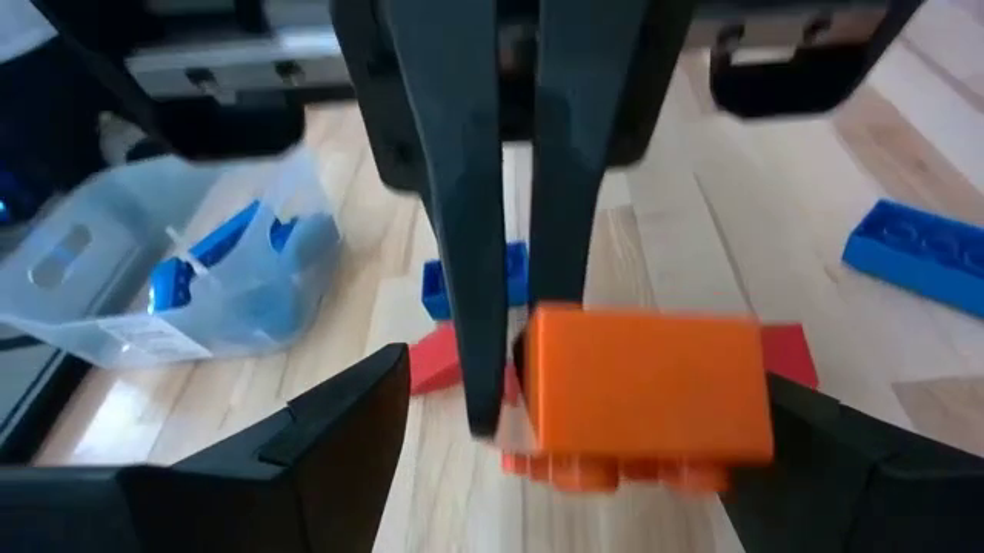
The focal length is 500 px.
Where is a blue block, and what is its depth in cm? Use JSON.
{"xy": [914, 248], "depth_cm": 23.0}
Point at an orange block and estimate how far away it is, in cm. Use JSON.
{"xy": [648, 378], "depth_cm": 6.7}
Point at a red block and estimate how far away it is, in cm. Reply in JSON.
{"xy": [787, 360], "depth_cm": 20.2}
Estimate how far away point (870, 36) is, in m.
0.115
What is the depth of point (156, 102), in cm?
12.2
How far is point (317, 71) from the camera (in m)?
0.119
